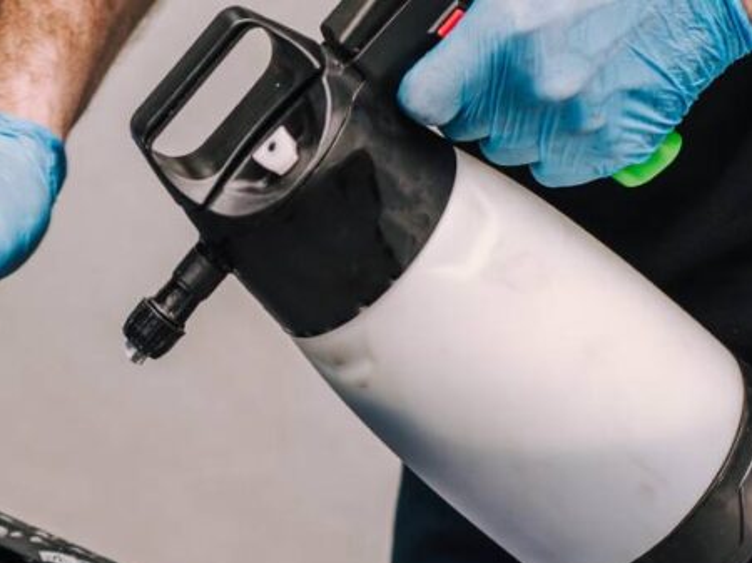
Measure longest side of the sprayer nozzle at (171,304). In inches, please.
Probably 2.5 in.
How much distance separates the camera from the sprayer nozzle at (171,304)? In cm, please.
I'd say 111.1 cm.
